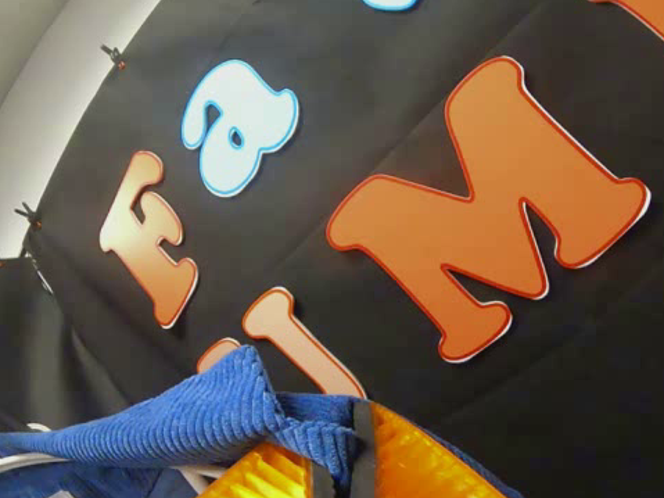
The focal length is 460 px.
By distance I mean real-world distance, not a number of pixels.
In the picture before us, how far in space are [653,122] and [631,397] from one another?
451 millimetres

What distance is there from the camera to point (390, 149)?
619 mm

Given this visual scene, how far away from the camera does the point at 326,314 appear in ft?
2.26

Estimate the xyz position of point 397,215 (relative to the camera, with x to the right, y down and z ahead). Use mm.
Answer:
(93, -53, 626)

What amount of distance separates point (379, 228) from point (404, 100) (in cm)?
21.4

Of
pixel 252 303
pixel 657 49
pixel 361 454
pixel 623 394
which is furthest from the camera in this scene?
pixel 252 303

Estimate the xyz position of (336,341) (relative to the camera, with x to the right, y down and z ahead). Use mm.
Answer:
(7, 167, 689)

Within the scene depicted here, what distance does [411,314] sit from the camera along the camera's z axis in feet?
2.09

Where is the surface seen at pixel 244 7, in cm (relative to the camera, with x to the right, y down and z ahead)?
(-17.2, -52.6, 73.2)

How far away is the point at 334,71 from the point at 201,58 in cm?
32.3

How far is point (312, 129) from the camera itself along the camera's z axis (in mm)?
676

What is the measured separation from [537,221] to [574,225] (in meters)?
0.05

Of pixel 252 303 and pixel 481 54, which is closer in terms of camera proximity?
pixel 481 54

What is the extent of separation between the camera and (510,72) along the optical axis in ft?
1.72

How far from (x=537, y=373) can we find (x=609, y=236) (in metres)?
0.24

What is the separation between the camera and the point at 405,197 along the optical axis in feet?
2.02

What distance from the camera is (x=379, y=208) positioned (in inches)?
25.02

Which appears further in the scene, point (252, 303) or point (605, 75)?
point (252, 303)

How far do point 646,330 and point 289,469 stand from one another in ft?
1.99

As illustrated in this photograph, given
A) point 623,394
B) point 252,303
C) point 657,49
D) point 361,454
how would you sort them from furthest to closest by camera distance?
point 252,303, point 623,394, point 657,49, point 361,454

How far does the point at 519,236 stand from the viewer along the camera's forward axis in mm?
554

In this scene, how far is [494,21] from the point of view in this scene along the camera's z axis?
1.711 feet
